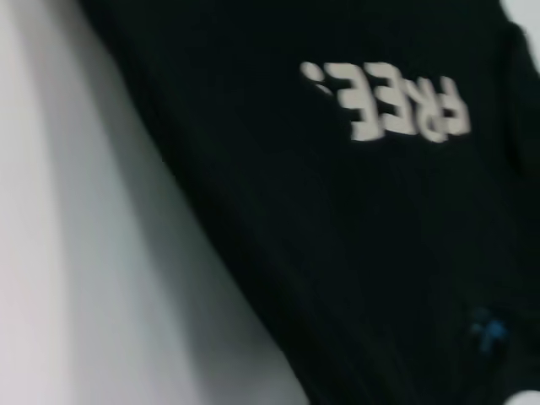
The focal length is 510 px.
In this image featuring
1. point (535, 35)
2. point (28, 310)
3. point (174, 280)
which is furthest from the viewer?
point (535, 35)

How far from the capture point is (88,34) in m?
0.228

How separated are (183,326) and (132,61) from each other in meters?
0.115

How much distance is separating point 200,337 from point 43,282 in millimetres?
65

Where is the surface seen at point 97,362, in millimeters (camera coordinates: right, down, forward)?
(-59, 56, 184)

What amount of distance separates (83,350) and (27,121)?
0.290ft

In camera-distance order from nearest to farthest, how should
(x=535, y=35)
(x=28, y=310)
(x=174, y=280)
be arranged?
(x=28, y=310)
(x=174, y=280)
(x=535, y=35)

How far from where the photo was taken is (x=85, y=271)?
192mm

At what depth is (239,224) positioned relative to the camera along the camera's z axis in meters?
0.228

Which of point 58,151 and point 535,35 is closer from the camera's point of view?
point 58,151

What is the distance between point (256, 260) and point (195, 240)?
1.12 inches

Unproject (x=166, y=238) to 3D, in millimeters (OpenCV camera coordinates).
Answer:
(-41, 14, 217)

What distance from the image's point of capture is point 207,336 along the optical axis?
214 mm

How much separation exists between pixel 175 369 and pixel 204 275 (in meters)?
0.041

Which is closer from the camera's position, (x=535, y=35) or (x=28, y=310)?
(x=28, y=310)

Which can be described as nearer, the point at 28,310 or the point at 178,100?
the point at 28,310

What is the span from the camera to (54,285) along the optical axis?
0.602ft

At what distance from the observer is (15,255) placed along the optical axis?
0.588 feet

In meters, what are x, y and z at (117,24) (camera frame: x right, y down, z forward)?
(-0.063, -0.078, 0.222)

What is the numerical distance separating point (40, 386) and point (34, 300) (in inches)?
1.11

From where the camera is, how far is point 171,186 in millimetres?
226

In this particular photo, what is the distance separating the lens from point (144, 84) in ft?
0.732

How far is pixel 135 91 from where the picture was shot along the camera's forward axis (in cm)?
22.6
